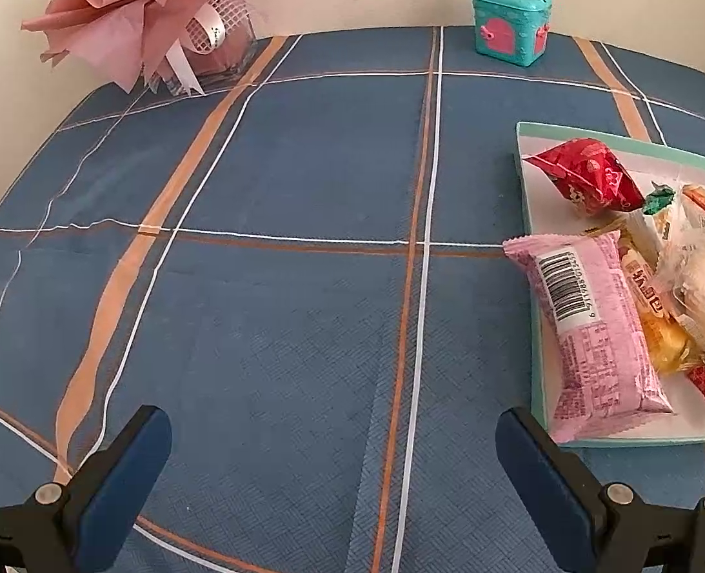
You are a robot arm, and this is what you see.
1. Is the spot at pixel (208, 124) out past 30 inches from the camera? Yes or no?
no
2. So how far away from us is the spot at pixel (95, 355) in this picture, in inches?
10 inches
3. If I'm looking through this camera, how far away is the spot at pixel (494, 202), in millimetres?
269 millimetres
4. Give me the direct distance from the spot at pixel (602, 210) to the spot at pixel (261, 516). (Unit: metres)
0.29 metres
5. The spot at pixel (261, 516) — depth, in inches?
7 inches
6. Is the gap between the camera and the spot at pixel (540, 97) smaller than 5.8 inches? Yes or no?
no
